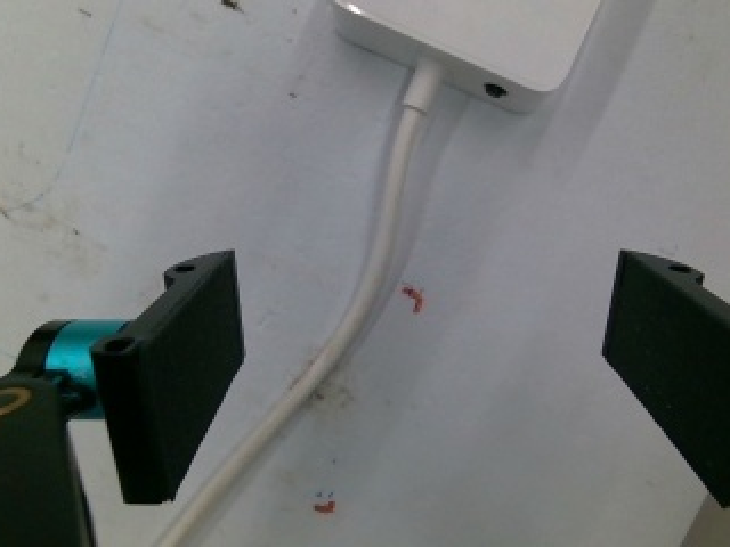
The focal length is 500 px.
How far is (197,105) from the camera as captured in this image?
0.197m

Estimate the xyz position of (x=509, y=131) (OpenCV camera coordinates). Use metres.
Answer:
(0.056, -0.055, 0.190)

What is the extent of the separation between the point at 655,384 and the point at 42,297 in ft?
0.730

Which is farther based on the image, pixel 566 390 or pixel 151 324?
pixel 566 390

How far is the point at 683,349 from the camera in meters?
0.082

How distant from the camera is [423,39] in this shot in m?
0.161

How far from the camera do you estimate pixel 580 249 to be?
0.193 meters

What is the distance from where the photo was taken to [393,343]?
201mm

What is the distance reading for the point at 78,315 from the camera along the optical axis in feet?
0.684

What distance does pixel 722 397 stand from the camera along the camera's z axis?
73 mm

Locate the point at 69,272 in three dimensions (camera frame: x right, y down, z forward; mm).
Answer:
(-121, 0, 207)

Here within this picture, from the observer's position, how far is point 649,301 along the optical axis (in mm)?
93

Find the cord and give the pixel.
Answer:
(377,286)

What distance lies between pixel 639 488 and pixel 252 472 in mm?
163

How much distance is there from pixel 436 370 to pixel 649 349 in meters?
0.114

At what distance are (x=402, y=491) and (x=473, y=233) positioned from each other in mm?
111

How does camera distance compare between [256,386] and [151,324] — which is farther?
[256,386]

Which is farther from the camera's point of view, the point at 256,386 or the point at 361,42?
the point at 256,386
